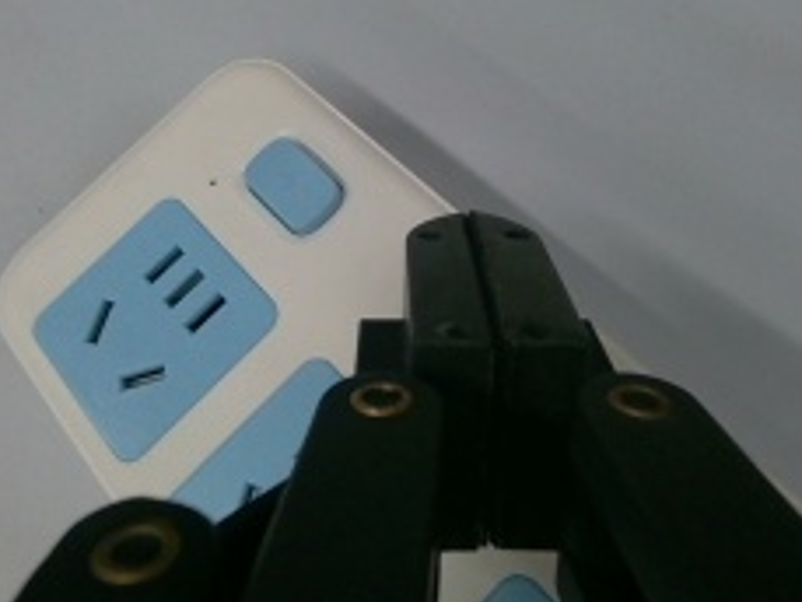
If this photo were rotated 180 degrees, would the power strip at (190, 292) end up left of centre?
no

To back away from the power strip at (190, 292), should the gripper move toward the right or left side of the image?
right

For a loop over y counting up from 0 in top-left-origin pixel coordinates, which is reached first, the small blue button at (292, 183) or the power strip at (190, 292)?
the small blue button

